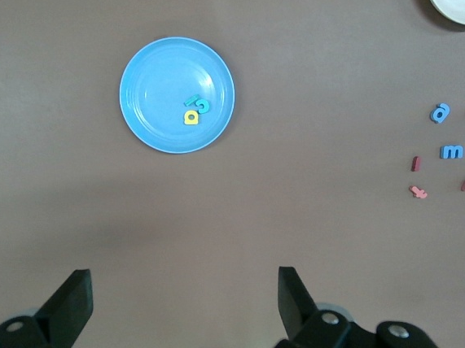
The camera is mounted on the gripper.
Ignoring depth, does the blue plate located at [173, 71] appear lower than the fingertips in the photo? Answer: No
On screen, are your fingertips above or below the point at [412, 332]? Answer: Above
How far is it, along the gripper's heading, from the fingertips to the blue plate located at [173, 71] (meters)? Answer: 0.402 m
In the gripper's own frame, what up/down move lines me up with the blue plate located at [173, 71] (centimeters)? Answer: Up: 17.6 cm
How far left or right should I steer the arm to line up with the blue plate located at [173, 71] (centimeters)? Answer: Left: 4.9 cm
